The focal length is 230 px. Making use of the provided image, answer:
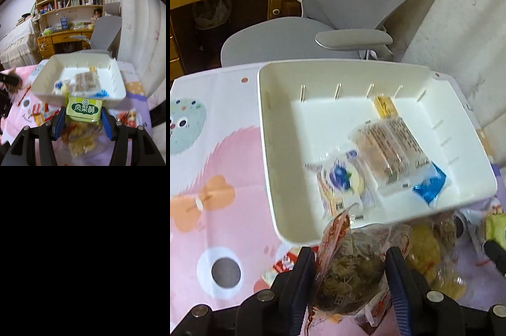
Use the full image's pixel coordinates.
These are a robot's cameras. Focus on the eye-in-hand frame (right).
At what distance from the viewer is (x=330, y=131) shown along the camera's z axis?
355 mm

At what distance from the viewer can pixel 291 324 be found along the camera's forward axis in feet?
0.207

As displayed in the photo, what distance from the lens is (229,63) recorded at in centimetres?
64.7

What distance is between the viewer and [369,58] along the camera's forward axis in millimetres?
686

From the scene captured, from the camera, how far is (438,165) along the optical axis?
14.74 inches

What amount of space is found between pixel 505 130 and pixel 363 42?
37.2cm

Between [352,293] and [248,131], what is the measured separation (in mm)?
299

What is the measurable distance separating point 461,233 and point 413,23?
1.894 feet

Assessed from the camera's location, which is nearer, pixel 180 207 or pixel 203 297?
pixel 203 297

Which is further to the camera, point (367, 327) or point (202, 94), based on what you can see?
point (202, 94)

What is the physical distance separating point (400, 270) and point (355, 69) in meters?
0.316

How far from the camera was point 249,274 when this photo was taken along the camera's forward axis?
0.247m

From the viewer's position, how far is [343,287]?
9.7 centimetres

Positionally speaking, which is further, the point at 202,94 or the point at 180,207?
the point at 202,94

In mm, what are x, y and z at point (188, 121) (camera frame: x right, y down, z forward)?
(-251, -87, 316)

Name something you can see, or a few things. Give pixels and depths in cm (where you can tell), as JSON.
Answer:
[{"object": "grey office chair", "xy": [344, 22], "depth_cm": 66.6}, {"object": "white bin", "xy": [271, 154]}]

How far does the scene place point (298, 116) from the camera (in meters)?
0.355

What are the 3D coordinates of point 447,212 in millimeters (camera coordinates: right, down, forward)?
(164, 62, 305)
